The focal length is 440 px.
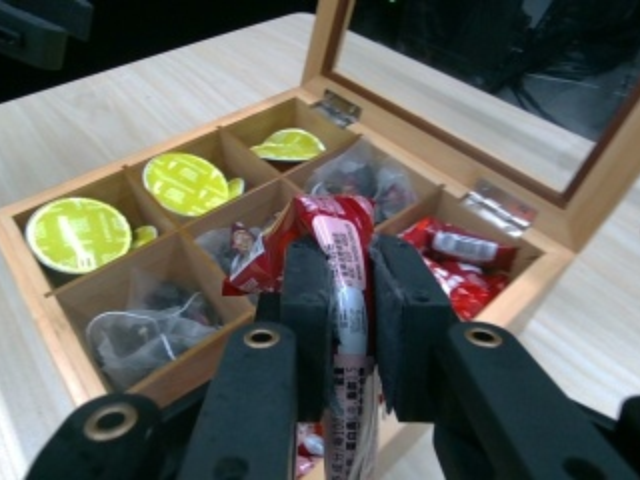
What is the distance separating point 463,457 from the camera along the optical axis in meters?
0.066

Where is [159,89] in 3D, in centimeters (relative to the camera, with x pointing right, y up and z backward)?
(-18.1, 16.9, -48.0)

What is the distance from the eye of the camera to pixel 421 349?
0.072 meters

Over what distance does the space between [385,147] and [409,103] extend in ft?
0.139

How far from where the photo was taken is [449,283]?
8.54 inches

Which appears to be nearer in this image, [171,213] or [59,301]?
[59,301]

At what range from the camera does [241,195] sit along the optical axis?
0.907 feet

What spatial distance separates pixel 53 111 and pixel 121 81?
8.3 cm

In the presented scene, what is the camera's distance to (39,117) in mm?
437

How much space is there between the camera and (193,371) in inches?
7.41

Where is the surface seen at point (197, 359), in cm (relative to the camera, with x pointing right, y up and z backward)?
(-5.3, -5.1, -18.6)

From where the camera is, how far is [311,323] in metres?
0.071

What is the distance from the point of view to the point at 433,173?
0.271 meters

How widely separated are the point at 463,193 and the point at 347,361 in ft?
0.660

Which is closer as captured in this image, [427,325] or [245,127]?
[427,325]

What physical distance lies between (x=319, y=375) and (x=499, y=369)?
0.028 metres

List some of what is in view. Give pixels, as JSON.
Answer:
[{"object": "clear-wrapped bags", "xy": [149, 325]}, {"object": "red sachet", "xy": [333, 243]}]

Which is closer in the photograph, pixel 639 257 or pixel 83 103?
pixel 639 257
